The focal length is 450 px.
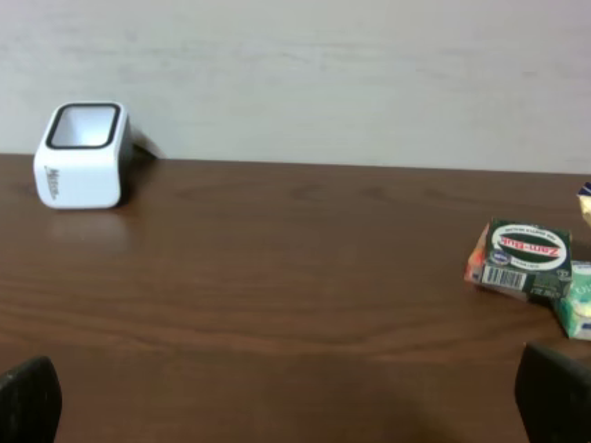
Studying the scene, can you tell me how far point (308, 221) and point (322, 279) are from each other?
100mm

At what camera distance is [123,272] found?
39.3 centimetres

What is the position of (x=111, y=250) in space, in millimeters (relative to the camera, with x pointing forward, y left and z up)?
(422, 177, -28)

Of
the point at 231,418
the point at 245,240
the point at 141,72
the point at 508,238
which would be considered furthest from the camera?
the point at 141,72

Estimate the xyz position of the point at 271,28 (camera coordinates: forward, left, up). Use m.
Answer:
(0.523, 0.029, 0.225)

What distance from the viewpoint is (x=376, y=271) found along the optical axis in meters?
0.411

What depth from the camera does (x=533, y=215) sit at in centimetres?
51.2

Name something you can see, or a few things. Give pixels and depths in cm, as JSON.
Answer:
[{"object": "barcode label", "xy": [504, 278], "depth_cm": 37.4}]

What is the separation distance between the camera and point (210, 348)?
0.321m

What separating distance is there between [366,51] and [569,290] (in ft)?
1.109

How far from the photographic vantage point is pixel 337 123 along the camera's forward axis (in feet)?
1.904

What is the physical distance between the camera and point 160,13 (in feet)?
1.694

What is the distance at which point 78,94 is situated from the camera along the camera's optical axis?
56.6 centimetres

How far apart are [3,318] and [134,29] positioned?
359mm

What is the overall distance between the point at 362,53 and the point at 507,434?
0.425m

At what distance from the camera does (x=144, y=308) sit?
1.160ft

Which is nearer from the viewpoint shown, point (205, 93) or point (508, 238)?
point (508, 238)

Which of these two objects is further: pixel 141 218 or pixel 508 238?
pixel 141 218
